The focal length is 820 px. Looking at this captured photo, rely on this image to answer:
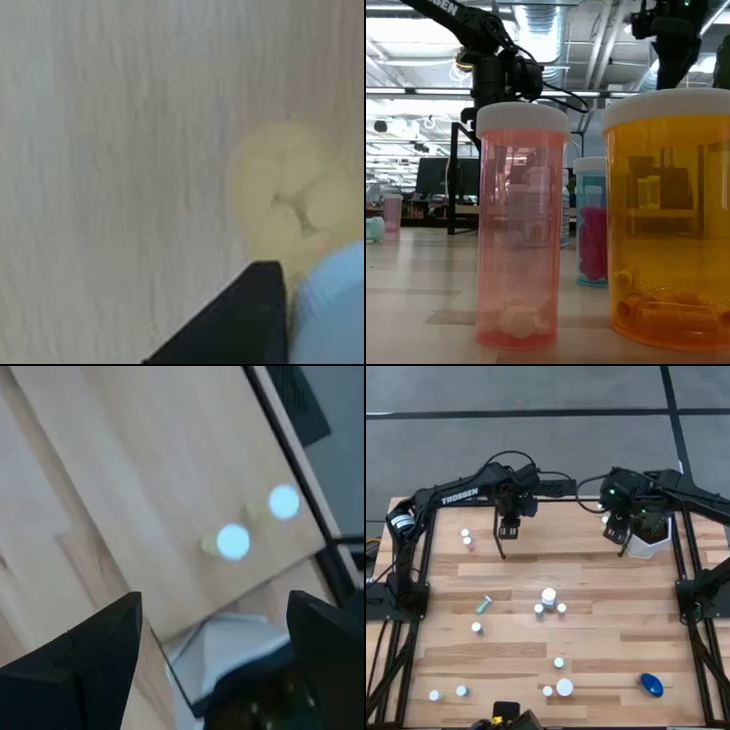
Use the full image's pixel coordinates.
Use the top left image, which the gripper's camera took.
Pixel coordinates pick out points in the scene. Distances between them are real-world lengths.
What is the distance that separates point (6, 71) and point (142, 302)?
0.189 feet

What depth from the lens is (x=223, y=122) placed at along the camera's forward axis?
0.562ft

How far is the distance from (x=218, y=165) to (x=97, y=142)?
2.6cm

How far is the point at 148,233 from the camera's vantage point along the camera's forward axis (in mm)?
181

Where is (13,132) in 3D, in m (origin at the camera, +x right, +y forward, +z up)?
(-0.035, 0.181, 0.011)

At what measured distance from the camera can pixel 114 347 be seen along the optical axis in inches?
7.50

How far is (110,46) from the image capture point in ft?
0.564

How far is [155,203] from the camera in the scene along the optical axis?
179 millimetres

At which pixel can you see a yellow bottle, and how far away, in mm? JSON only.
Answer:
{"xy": [352, 302], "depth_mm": 95}

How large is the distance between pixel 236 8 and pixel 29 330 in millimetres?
87

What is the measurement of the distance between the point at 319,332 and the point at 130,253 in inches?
3.61

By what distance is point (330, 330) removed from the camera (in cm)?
9.6

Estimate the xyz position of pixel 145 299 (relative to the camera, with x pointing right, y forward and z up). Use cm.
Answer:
(-0.7, 18.6, -2.6)

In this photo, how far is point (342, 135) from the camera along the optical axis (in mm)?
166

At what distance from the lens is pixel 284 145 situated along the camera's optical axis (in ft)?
0.541
